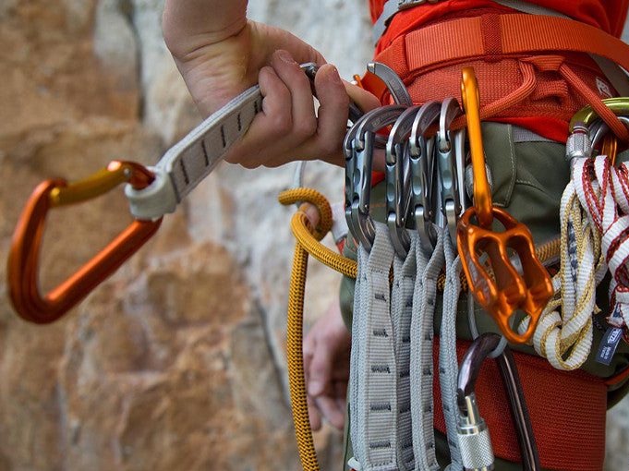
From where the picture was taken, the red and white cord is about 51 cm away.
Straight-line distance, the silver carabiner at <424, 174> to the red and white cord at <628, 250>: 14 cm.
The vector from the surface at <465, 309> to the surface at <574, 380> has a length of 9 cm.
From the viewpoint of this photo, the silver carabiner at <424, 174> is 55 cm away.
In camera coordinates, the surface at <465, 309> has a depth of 57 cm.
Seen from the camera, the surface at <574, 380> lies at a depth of 58 cm.
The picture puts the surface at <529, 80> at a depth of 59 cm.
